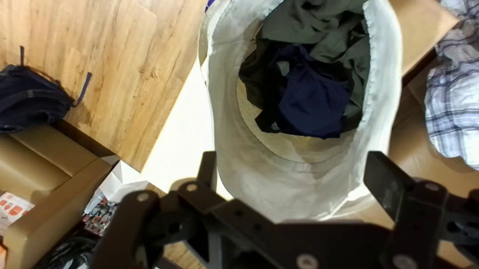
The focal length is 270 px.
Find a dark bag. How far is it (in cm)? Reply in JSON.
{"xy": [35, 101], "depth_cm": 148.3}
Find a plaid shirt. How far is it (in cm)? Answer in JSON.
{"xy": [451, 101], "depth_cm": 73.6}
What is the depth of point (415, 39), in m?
0.663
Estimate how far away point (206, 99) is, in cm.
44.8
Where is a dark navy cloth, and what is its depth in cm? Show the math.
Position in the image: (307, 95)
Edge pixels: (265, 84), (349, 101)
Apparent span = √((349 − 265)² + (101 − 84)²) = 86 px
Real span ≈ 20.5 cm
Distance = focal length × real span / apparent span = 270 × 20.5 / 86 = 64.4 cm
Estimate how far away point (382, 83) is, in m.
0.410
